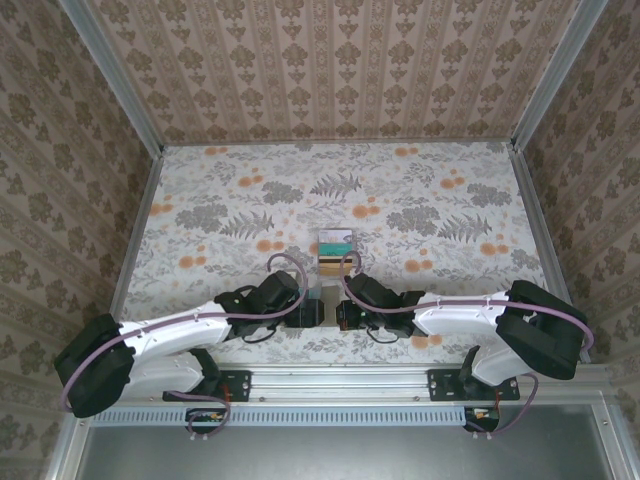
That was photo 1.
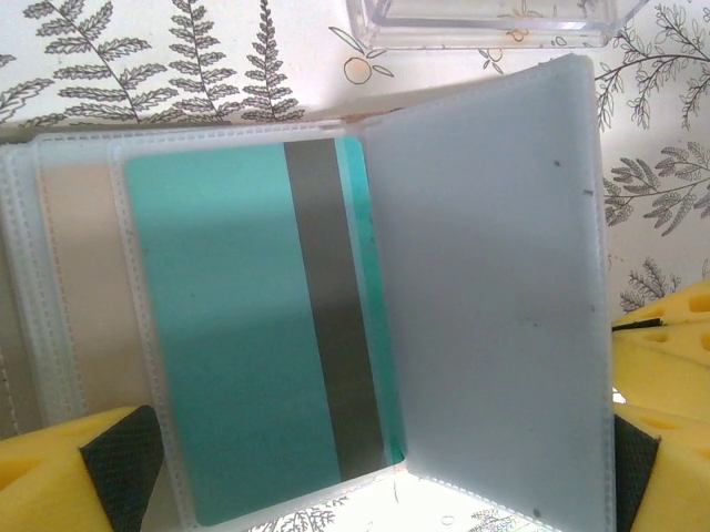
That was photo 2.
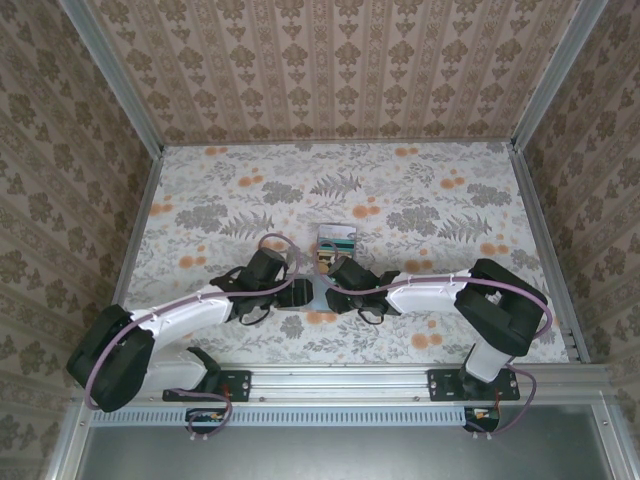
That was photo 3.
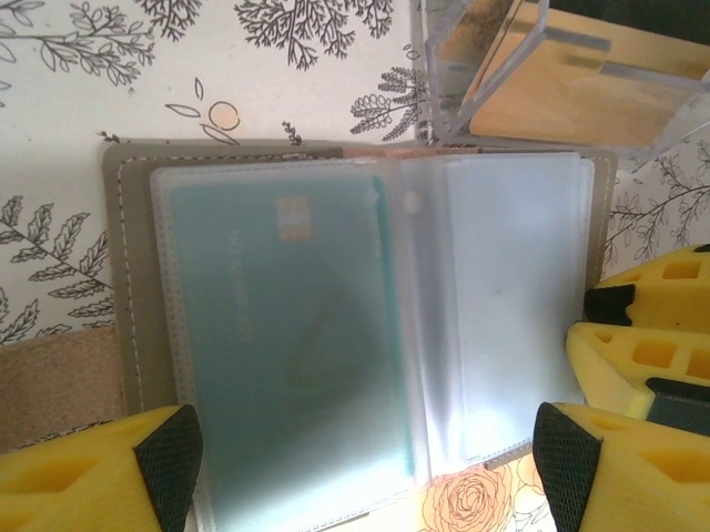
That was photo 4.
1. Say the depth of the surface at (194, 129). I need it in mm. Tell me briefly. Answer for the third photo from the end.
It's roughly 106 millimetres from the lens.
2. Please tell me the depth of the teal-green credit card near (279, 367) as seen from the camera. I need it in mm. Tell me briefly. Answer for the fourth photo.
107 millimetres, roughly.
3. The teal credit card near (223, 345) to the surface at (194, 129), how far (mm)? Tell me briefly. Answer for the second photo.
Straight line: 54 millimetres.
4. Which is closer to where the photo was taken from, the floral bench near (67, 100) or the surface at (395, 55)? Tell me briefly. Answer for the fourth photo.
Pretty sure it's the floral bench near (67, 100).
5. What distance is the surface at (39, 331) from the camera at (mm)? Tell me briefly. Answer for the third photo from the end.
92 millimetres.
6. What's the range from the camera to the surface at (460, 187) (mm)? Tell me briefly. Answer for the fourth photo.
I'd say 124 millimetres.
